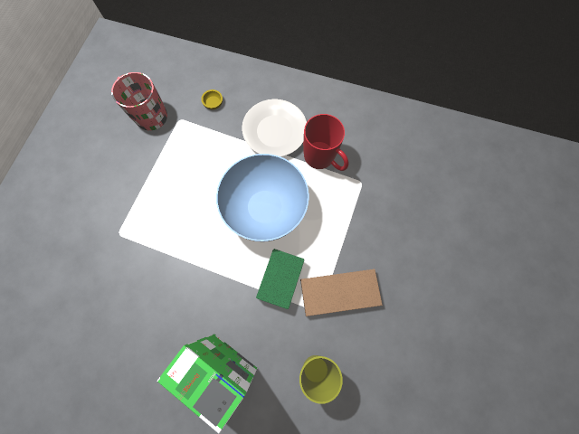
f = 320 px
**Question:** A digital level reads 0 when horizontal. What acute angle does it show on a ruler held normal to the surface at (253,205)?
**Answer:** 90°.

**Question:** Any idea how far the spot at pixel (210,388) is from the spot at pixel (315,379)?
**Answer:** 10.2in.

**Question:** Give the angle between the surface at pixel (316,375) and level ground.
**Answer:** 0°.

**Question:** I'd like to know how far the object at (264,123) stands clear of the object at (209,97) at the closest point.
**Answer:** 2.8in.

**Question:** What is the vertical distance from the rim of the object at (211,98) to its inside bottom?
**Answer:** 0.6in.

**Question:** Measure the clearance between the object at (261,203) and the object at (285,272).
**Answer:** 0.8in.

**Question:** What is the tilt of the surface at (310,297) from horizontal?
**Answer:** 0°.

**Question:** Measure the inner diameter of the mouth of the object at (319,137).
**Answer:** 3.1in.

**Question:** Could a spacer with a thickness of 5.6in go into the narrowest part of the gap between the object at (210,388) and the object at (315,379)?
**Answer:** No.

